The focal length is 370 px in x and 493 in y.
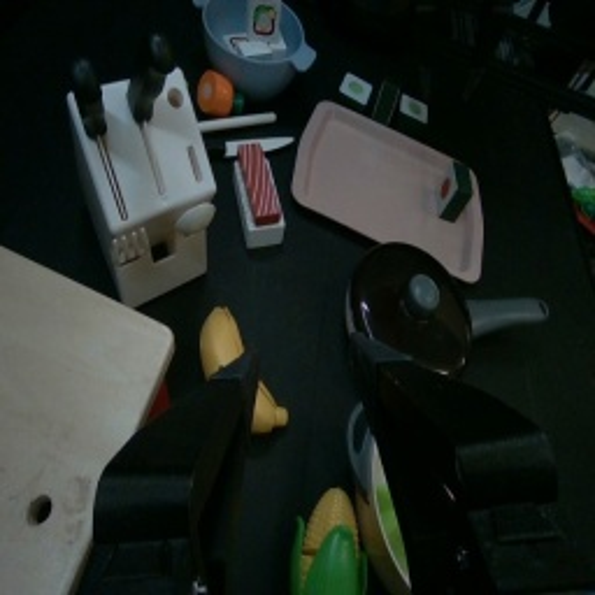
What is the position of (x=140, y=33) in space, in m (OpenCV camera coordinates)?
(-0.202, -0.256, 0.461)

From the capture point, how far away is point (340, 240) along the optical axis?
0.390 m

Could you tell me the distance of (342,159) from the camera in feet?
1.448

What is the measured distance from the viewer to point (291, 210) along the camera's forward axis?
0.393 meters

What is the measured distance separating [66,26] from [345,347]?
1.451ft

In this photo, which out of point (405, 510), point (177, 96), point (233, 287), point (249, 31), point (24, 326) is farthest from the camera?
point (249, 31)

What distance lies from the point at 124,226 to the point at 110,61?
28.7 cm

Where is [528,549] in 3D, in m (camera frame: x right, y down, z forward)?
(0.030, 0.024, 0.047)

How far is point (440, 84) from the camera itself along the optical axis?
0.554 m

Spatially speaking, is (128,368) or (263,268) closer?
(128,368)

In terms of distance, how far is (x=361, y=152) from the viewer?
0.453 m

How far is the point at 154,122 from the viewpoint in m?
0.247

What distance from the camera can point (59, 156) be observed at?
36.1cm

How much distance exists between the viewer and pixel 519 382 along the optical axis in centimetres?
36.6

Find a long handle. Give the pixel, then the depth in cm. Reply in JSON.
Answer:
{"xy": [510, 314], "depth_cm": 34.4}

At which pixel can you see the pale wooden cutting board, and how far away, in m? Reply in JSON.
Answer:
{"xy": [61, 384], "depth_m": 0.182}

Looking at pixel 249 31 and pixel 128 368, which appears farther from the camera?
pixel 249 31

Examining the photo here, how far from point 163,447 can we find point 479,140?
1.875 feet

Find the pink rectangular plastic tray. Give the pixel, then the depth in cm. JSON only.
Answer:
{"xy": [384, 194], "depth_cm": 43.3}

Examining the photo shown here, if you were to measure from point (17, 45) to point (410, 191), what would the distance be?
470mm
